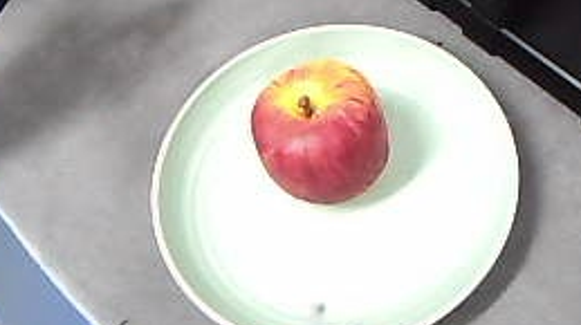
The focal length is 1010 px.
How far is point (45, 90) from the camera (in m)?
0.632
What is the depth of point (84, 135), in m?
0.612
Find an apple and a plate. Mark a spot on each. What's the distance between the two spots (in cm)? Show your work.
Apple: at (319, 122), depth: about 50.6 cm
Plate: at (259, 256), depth: about 55.8 cm
Offset in the image plane: about 7.9 cm
Depth offset = 55.8 - 50.6 = 5.2 cm
Total distance = sqrt(offset in the image plane^2 + depth offset^2) = sqrt(7.9^2 + 5.2^2) = 9.5 cm
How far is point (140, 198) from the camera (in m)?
0.587
